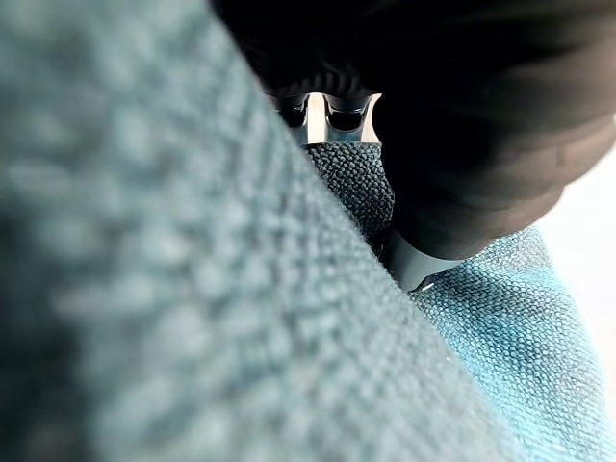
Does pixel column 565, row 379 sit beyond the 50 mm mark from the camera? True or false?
true
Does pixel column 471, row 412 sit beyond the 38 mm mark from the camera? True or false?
true
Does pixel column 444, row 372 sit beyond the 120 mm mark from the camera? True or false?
false
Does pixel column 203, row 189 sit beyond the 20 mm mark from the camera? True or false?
true
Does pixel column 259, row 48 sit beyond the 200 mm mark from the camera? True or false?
false
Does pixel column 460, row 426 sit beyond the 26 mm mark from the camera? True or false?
true
